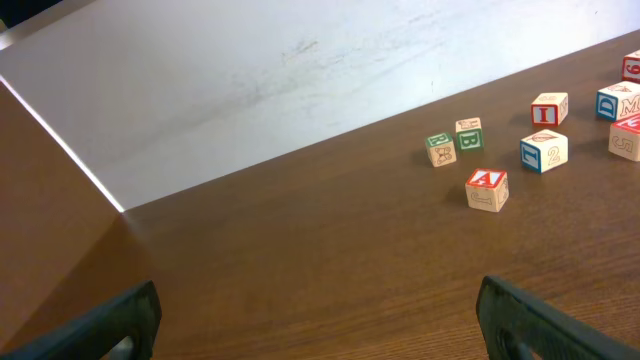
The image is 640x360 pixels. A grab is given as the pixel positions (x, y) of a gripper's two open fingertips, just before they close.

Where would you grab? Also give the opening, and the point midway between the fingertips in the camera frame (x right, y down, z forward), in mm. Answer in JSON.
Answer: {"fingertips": [[514, 148], [566, 174]], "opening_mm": 72, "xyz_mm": [235, -22, 348]}

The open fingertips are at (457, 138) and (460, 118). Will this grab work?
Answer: No

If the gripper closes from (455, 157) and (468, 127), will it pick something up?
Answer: No

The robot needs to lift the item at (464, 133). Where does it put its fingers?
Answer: [[447, 133], [486, 154]]

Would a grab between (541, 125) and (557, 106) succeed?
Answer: Yes

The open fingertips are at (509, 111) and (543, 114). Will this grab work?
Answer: No

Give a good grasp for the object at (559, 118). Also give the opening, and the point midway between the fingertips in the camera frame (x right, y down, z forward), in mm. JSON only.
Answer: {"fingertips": [[518, 123], [579, 105]], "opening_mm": 72, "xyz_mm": [290, -84, 411]}

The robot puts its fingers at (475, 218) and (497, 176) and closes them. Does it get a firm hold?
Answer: Yes

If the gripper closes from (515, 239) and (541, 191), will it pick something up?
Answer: No

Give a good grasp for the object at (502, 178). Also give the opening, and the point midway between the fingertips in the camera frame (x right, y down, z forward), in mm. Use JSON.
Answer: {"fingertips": [[461, 199], [510, 205]], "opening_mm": 46, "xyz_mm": [166, 22, 327]}

